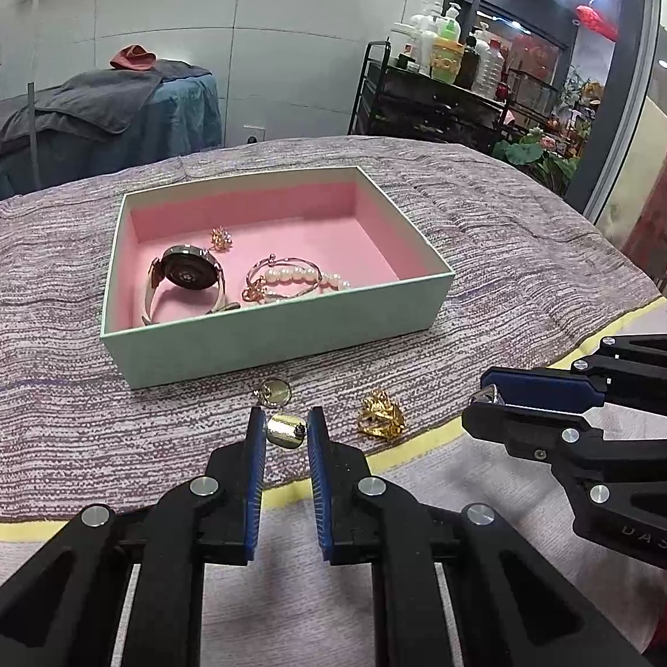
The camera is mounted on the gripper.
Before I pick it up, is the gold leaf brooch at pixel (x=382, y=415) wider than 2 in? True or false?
False
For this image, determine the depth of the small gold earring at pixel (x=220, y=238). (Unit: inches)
10.6 in
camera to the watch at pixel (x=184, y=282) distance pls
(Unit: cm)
23.3 cm
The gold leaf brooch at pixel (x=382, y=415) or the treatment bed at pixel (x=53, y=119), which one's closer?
The gold leaf brooch
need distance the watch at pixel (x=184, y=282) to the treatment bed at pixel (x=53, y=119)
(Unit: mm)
684 mm
